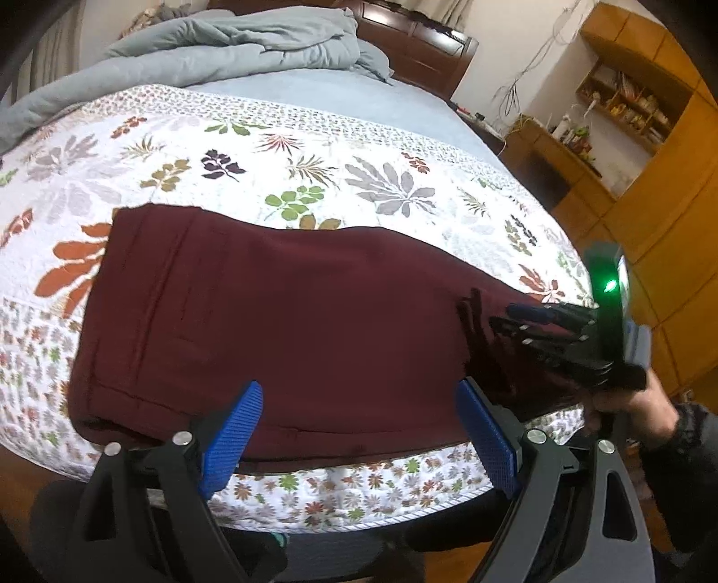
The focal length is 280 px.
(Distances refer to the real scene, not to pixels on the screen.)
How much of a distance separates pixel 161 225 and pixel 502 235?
52.7 centimetres

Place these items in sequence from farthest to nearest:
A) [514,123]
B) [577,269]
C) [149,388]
[514,123] → [577,269] → [149,388]

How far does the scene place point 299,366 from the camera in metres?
0.191

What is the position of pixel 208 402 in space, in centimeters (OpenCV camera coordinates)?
(-9.2, 6.0, 14.6)

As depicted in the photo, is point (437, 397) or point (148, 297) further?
point (437, 397)

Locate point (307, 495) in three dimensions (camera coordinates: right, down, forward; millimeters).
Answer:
(-37, 137, 163)

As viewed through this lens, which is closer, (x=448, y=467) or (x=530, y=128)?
(x=448, y=467)

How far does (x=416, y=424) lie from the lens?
201 millimetres

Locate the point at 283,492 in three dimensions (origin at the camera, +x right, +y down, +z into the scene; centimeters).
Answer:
(-5.3, 13.2, 15.8)

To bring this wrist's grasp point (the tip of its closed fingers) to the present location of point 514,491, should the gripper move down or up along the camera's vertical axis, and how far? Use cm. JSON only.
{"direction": "down", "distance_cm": 1.7}

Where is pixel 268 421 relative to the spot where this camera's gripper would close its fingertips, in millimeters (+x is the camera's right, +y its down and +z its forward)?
(-58, 40, 31)

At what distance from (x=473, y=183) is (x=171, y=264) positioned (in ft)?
2.044

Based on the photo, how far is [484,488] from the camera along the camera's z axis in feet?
0.708

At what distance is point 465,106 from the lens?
5.358 feet

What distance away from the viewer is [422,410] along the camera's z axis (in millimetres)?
210

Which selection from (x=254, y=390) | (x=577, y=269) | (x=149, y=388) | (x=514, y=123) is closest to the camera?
(x=254, y=390)

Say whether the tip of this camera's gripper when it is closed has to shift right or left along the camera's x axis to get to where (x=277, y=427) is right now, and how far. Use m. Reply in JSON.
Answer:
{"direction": "left", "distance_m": 0.052}

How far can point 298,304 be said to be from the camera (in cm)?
21.5

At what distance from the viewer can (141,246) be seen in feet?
0.539

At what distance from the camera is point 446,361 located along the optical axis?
0.796ft

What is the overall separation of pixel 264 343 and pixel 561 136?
2.455 metres

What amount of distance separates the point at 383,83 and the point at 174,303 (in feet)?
4.766

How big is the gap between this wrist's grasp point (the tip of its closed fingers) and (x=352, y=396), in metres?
0.071

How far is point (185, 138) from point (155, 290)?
0.345 meters

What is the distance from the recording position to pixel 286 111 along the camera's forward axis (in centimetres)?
52.0

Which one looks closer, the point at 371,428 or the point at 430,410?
the point at 371,428

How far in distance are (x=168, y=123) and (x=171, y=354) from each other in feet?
1.560
